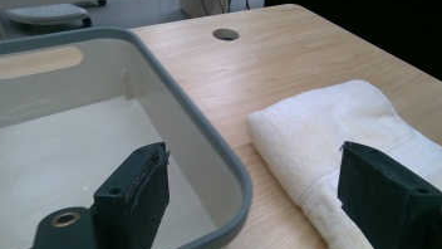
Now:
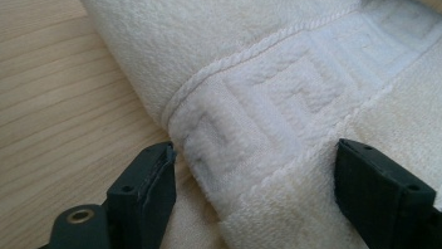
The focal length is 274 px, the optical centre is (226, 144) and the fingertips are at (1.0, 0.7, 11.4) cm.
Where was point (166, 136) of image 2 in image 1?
[298, 208]
